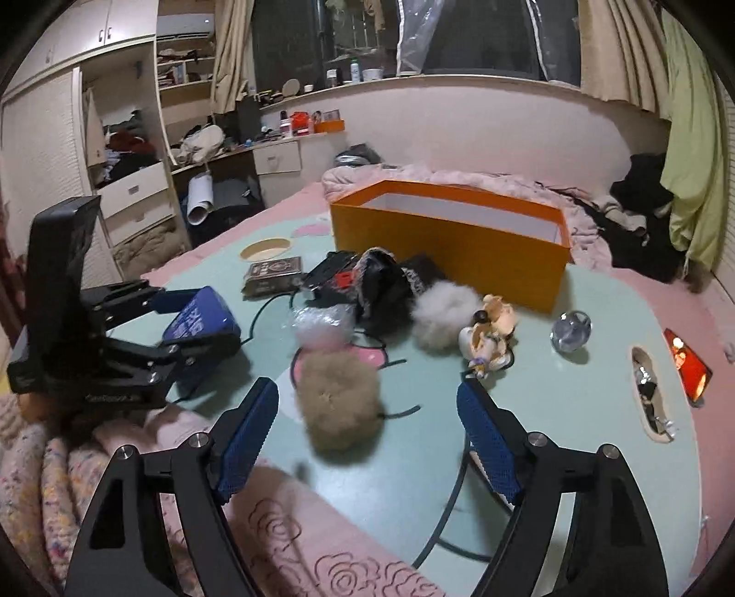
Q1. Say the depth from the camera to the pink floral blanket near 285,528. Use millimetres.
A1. 84 millimetres

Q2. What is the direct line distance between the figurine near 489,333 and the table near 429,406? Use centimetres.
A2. 6 centimetres

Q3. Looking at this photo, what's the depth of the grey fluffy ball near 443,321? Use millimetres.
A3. 179 millimetres

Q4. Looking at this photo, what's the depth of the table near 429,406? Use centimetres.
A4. 15 centimetres

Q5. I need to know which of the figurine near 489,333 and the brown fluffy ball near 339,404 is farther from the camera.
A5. The figurine

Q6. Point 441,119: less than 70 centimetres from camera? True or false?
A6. False

